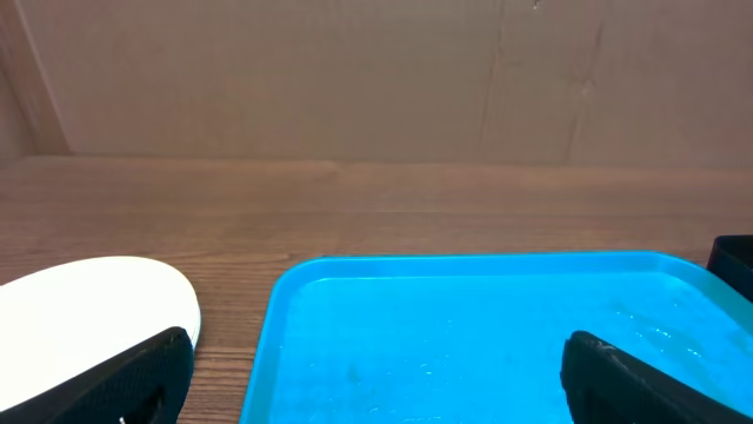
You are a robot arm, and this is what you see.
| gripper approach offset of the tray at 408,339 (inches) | 6.1 |
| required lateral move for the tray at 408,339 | right |
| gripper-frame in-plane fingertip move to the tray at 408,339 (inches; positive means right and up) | [1.0, -5.9] |
